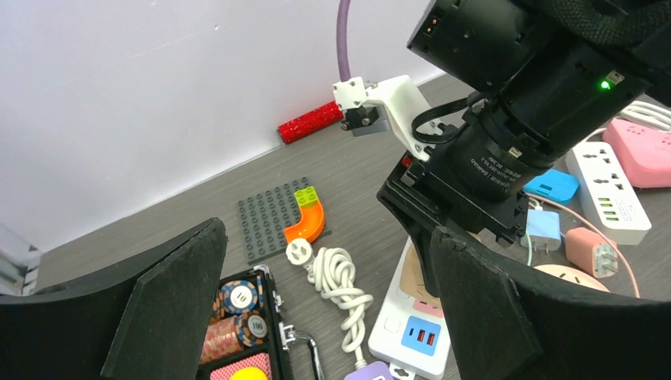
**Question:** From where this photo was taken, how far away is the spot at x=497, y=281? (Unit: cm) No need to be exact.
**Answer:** 9 cm

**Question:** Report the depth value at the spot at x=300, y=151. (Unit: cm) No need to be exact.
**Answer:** 65 cm

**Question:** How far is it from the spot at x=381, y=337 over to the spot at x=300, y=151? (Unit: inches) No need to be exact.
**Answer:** 15 in

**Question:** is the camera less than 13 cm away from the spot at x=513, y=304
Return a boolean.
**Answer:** true

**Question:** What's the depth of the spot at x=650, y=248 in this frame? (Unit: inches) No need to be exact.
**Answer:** 16 in

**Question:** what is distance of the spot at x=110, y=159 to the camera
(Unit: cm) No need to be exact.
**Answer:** 57 cm

